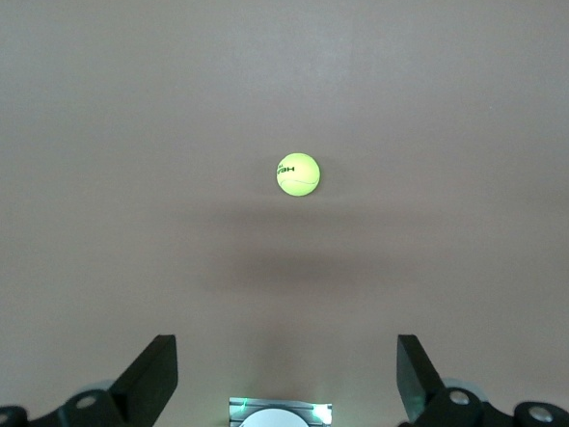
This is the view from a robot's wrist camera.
How far is it, along the gripper's heading, from the fingertips to the tennis ball @ column 299, row 169?
391 millimetres

Is the closest approach of the TCP's axis to the tennis ball @ column 299, row 169 within 50 millimetres?
no

